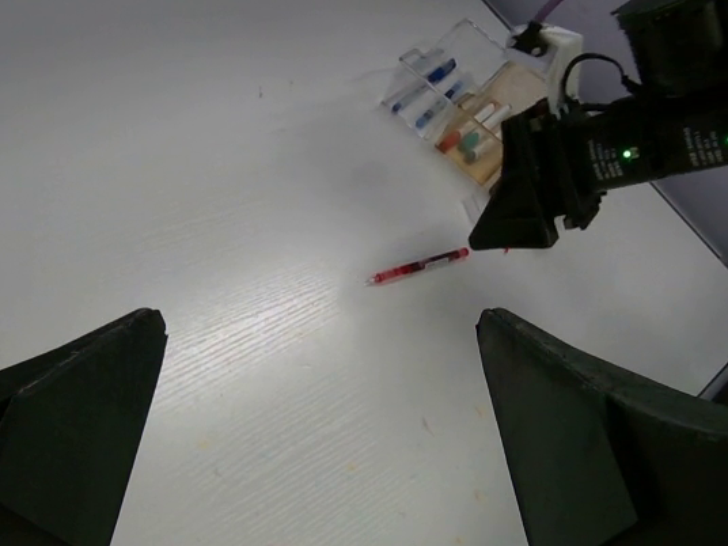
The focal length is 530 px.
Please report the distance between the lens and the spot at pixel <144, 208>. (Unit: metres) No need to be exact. I'd estimate 0.44 metres.
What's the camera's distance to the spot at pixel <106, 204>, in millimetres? Roughly 428 millimetres from the viewpoint.
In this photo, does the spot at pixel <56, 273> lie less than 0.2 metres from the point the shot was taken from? No
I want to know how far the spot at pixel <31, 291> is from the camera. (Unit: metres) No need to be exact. I'd estimate 0.37 metres.
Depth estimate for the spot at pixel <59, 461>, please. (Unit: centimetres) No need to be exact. I'd estimate 9 centimetres.
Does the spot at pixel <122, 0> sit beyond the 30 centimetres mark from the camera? Yes
